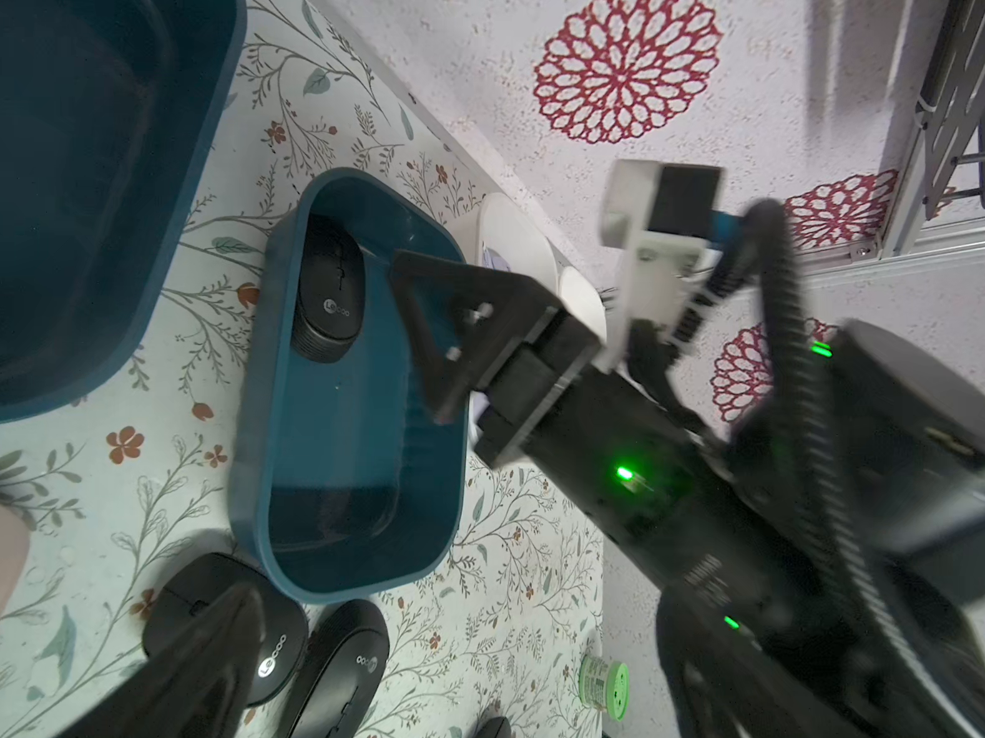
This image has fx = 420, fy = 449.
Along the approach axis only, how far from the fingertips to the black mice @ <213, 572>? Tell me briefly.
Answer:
Around 9.6 cm forward.
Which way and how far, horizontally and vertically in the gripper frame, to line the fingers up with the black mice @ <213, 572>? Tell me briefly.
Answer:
Shift 13.8 cm left and 11.0 cm down.
